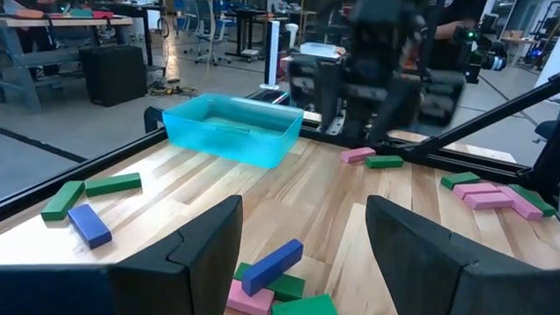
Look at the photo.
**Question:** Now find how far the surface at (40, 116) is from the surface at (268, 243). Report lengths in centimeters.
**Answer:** 346.6 cm

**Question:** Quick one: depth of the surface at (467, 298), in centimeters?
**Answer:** 5.8 cm

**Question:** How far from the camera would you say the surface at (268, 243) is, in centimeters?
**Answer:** 36.7 cm

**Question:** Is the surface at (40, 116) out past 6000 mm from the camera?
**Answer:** nope

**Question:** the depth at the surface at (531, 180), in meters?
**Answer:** 0.529 m

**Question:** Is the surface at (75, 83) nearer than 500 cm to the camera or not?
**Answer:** yep

